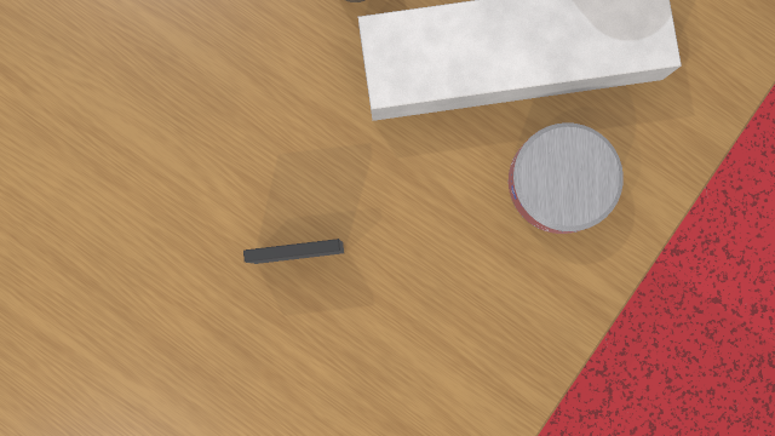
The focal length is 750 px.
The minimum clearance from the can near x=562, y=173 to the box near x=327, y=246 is 14.0 cm.
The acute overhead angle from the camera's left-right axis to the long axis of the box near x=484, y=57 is 8°.
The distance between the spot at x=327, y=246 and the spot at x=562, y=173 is 18.9 cm.
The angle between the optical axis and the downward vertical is 5°.
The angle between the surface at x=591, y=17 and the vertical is 90°.
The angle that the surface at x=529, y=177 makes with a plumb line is 90°.
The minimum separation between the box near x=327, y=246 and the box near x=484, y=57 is 10.3 cm.
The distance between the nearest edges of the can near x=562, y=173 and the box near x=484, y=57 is 2.9 cm.
